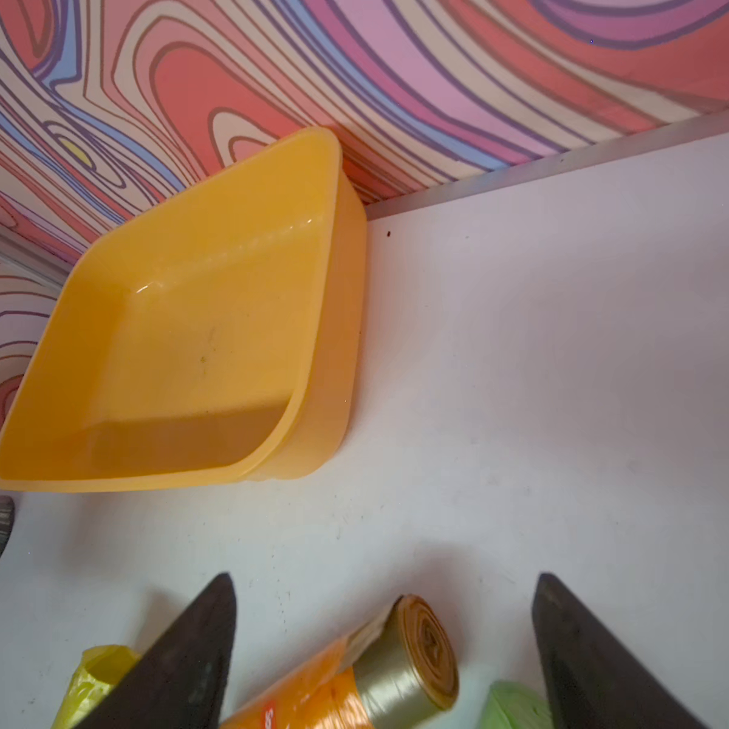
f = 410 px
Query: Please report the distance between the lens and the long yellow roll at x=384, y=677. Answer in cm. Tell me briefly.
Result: About 16.7 centimeters from the camera.
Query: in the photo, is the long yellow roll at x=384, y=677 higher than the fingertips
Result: No.
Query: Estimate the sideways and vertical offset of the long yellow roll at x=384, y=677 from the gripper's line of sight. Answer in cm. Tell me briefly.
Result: Roughly 0.0 centimeters to the left and 9.3 centimeters down.
